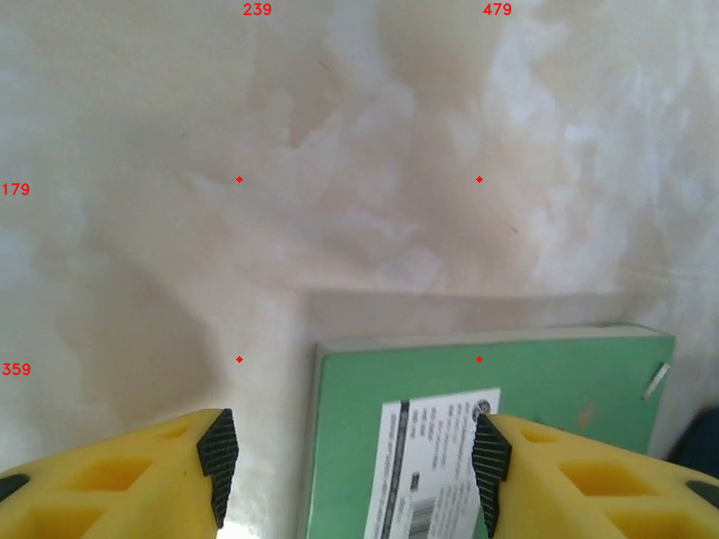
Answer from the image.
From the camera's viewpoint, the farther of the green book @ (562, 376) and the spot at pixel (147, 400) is the green book @ (562, 376).
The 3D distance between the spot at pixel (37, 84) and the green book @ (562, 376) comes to 15.2 cm.
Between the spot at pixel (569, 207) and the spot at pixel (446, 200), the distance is 5.4 cm.
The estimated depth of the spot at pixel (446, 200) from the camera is 12.4 cm.
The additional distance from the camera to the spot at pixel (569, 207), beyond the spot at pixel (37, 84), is 7.3 cm.
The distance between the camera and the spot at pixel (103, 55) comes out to 8.0 cm.
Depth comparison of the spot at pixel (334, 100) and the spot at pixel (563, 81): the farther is the spot at pixel (563, 81).
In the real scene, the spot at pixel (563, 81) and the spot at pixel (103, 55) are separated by 12.7 cm, point to point.
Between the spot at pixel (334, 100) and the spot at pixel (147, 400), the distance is 7.9 cm.
